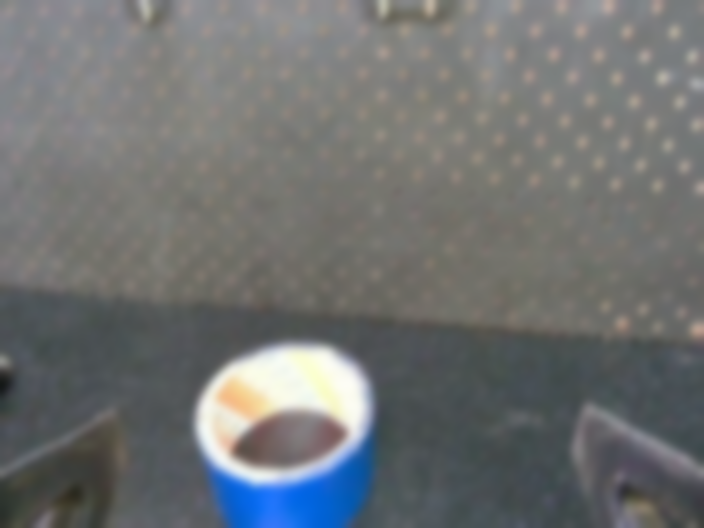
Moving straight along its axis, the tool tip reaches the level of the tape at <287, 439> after 129 millimetres.
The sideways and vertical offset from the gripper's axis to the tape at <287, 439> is 40 millimetres left and 150 millimetres down.
